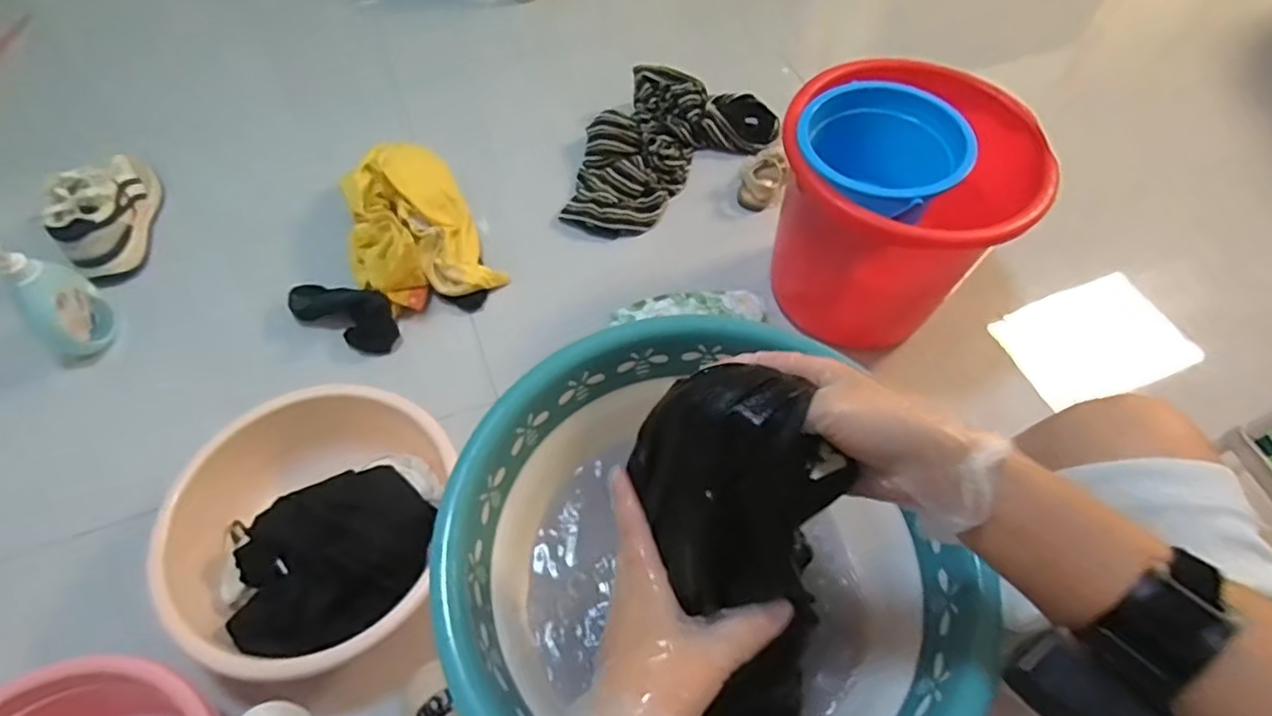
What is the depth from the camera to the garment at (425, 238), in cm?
101.1
